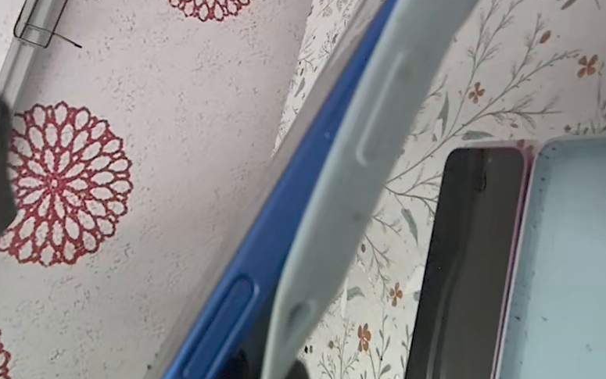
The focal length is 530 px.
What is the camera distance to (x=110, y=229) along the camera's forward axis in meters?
0.740

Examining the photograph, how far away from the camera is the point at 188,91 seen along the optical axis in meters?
0.762

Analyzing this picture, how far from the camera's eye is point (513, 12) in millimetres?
336

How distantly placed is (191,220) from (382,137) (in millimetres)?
724

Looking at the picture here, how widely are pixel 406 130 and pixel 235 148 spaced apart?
0.725 meters

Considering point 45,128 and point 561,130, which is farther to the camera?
point 45,128

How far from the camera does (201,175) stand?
779 mm

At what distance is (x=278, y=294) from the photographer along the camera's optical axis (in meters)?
0.082

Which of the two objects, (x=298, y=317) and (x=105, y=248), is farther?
(x=105, y=248)

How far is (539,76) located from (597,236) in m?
0.096

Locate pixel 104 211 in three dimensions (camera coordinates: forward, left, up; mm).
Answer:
(734, 281, -25)

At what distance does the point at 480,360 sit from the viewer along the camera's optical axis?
0.954 ft

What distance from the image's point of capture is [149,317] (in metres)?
0.770

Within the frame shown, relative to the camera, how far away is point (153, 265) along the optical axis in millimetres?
765

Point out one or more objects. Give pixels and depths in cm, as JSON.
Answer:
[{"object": "empty spare case", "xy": [589, 333], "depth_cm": 24.4}, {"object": "dark handset", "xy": [464, 292], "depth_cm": 31.3}]

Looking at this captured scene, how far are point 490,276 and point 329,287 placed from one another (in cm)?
23.5

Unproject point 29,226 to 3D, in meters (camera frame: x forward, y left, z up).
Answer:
(0.702, 0.372, -0.044)

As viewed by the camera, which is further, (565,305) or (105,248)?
(105,248)
